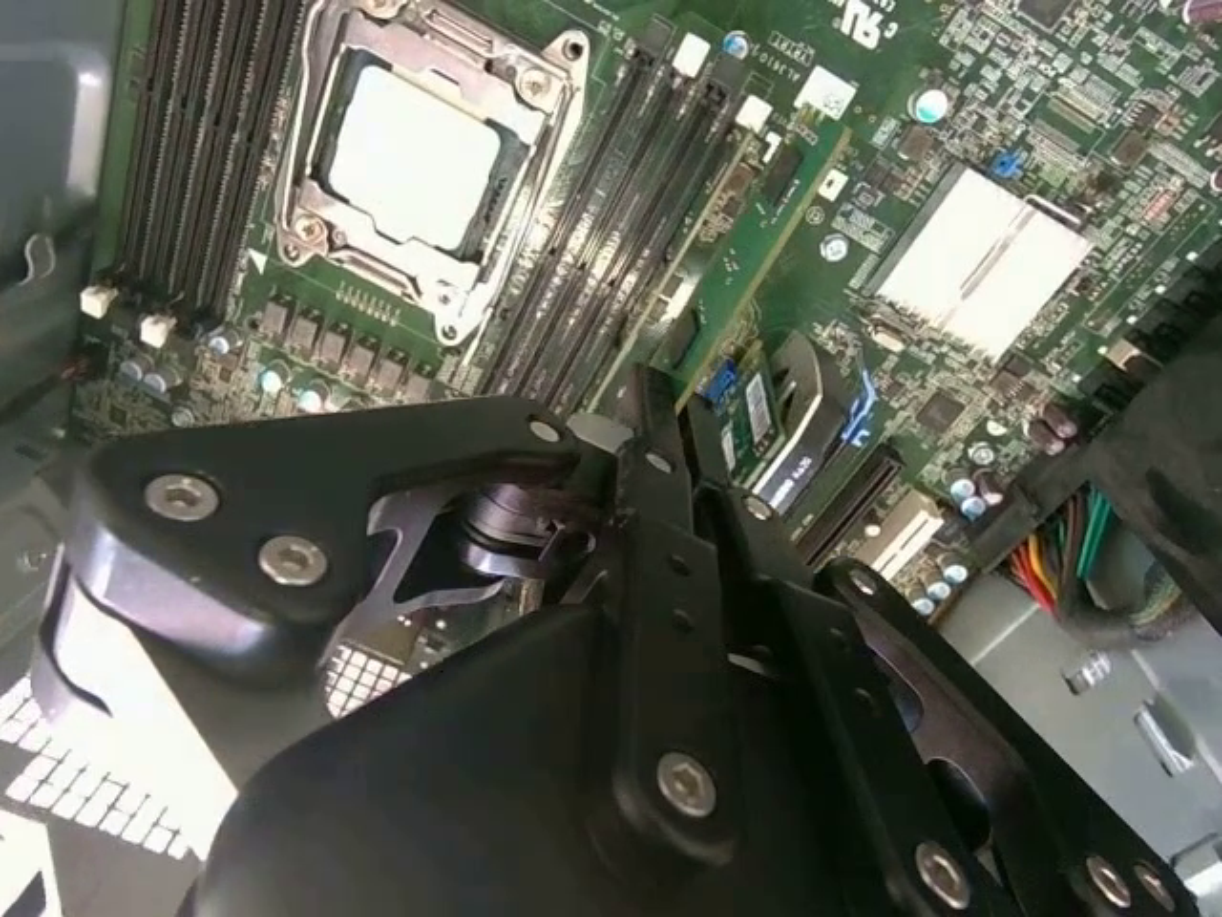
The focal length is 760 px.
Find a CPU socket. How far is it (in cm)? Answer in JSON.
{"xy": [434, 128], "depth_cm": 21.3}
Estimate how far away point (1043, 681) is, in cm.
23.2
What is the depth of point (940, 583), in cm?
27.1
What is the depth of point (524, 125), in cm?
21.1
